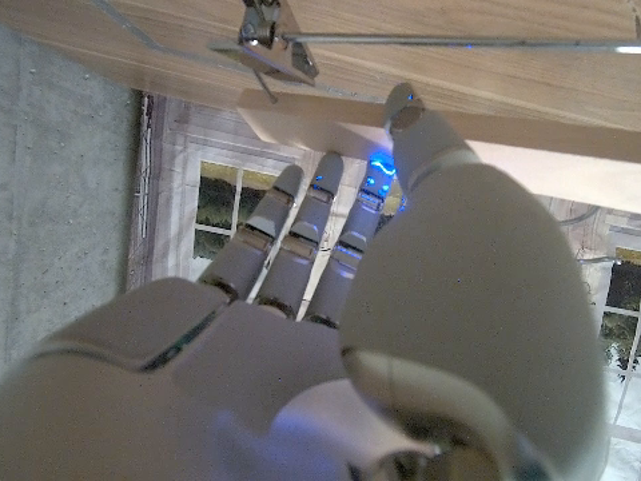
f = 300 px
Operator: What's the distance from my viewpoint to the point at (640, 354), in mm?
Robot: 569 mm.
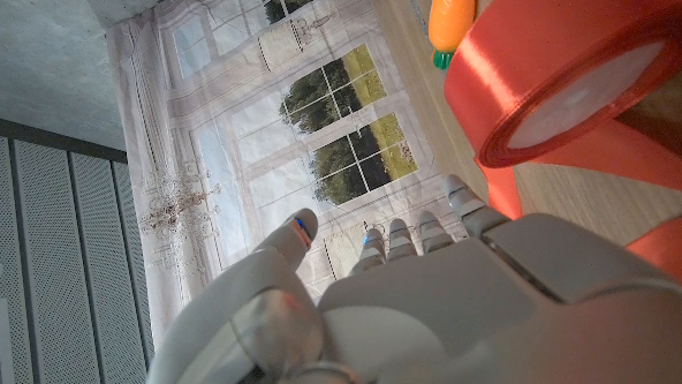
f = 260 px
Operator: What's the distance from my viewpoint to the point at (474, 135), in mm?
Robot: 127 mm.
